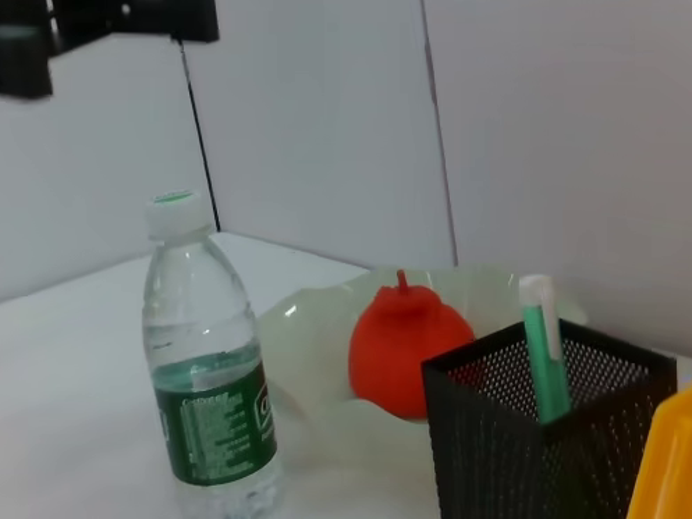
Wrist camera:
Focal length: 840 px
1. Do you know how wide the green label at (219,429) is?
about 5.6 centimetres
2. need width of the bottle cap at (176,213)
about 2.9 centimetres
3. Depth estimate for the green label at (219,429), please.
about 43.0 centimetres
